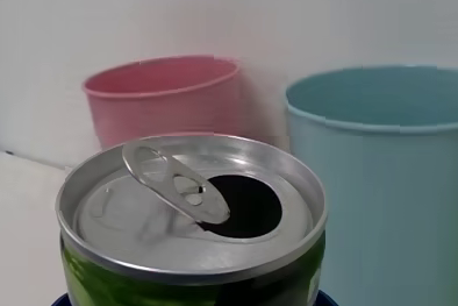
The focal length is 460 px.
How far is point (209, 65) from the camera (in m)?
0.531
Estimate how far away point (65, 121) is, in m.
0.767
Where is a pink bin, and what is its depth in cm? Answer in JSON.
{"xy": [178, 93], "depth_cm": 40.9}
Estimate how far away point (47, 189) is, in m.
0.768
